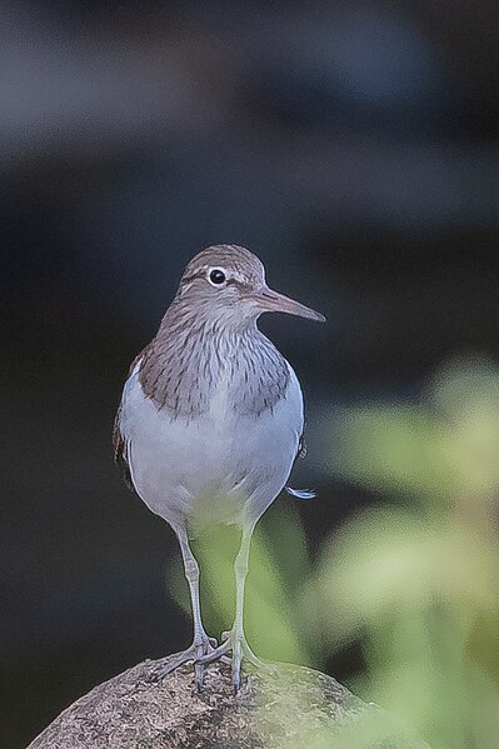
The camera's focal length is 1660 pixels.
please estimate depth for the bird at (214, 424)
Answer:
The z-distance from the camera to the bird at (214, 424) is 59.3cm.
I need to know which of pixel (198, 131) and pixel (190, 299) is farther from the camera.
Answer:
From the camera's viewpoint, the farther of pixel (198, 131) and pixel (190, 299) is pixel (198, 131).
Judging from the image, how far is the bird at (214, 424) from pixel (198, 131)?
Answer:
The bird at (214, 424) and pixel (198, 131) sit about 20.9cm from each other.
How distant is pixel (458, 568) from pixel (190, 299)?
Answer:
Pixel (190, 299) and pixel (458, 568) are 17.0cm apart.
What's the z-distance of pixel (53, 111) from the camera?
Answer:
From the viewpoint of this photo, pixel (53, 111) is 75.0cm away.
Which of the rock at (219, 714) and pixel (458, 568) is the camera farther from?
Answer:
As for the rock at (219, 714) and pixel (458, 568), the farther away is the rock at (219, 714).
